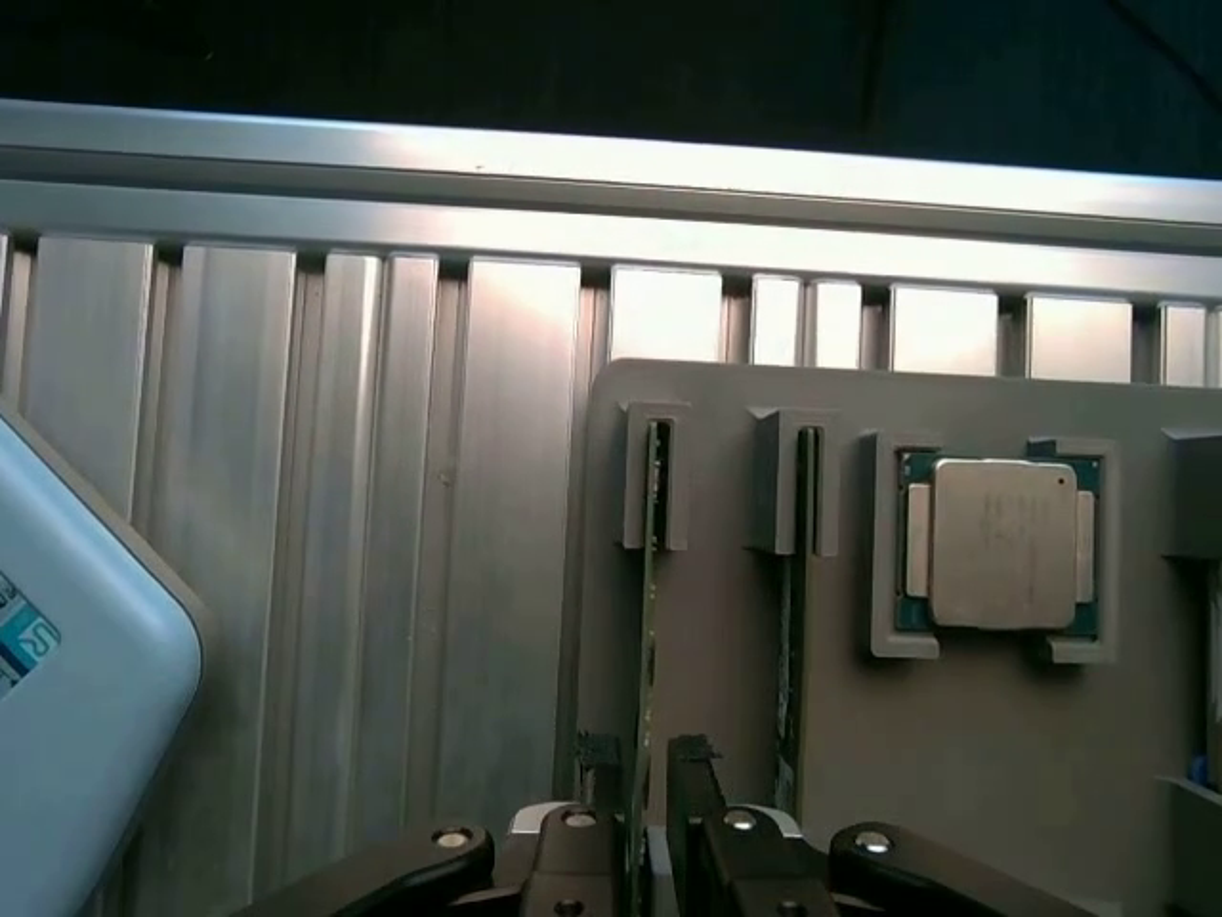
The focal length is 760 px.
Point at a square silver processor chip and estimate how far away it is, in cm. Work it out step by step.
Location: (1003, 562)
Edges: (1003, 461), (1003, 629)
Size in pixels = 629 - 461 = 168 px
Physical size ≈ 4.2 cm
Depth = focal length × physical size / size in pixels = 760 × 4.2 / 168 = 19.0 cm
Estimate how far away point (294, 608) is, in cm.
20.6
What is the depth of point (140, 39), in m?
1.065
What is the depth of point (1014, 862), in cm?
19.8
